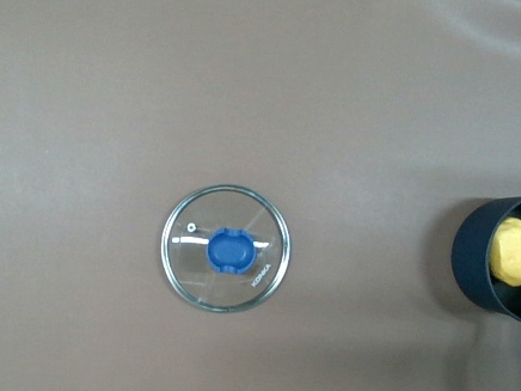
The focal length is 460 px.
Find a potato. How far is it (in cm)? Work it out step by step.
Location: (512, 255)
Endpoints: (513, 218), (513, 286)
Apparent size = 286 - 218 = 68 px
Real size: about 9.1 cm
Distance from the camera = focal length * real size / apparent size = 460 * 9.1 / 68 = 61.6 cm
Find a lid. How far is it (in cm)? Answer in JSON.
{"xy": [257, 272], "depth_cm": 63.2}
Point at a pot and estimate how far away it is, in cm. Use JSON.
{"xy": [479, 260], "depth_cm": 57.4}
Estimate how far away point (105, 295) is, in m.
0.623
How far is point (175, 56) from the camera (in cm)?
61.1
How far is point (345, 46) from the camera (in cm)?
62.1
